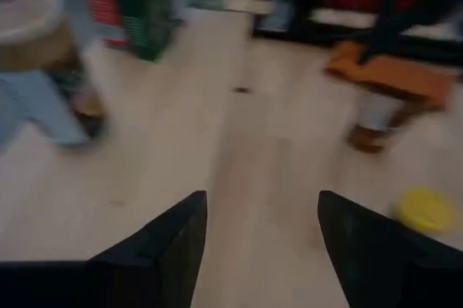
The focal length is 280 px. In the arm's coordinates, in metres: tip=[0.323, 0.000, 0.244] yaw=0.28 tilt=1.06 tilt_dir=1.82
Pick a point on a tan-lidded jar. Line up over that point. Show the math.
Tan-lidded jar: at (16, 30)
Going straight down, the gripper lands: below the picture
Gap right in the picture ~ -0.150 m
Gap up in the picture ~ 0.115 m
Picture right, in the arm's axes = (cos(yaw), sin(yaw)) = (cos(0.28), sin(0.28)) = (0.961, 0.276)
Picture up, in the arm's axes = (-sin(yaw), cos(yaw)) = (-0.276, 0.961)
Move = gap right * picture right + gap up * picture up = -0.150 * (0.961, 0.276) + 0.115 * (-0.276, 0.961) = (-0.176, 0.069) m
Target = tip + move = (0.323, 0.000) + (-0.176, 0.069) = (0.147, 0.069) m
Distance to move = sqrt((-0.176)**2 + 0.069**2) = 0.189 m
Lined up before the move (within 0.02 m)? 0.189 >= 0.02, so no
